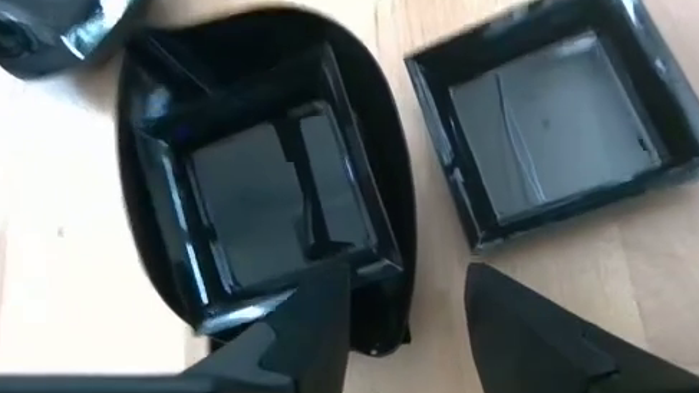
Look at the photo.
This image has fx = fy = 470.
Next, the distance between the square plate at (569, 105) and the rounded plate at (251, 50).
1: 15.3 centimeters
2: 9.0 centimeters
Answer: 2: 9.0 centimeters
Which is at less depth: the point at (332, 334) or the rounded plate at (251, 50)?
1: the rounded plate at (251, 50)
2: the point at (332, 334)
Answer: 2: the point at (332, 334)
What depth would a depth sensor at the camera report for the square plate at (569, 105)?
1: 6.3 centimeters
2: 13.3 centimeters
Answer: 2: 13.3 centimeters
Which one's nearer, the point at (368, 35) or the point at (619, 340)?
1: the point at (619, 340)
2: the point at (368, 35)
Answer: 1: the point at (619, 340)
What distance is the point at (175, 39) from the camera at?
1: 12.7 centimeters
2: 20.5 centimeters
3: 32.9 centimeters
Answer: 1: 12.7 centimeters
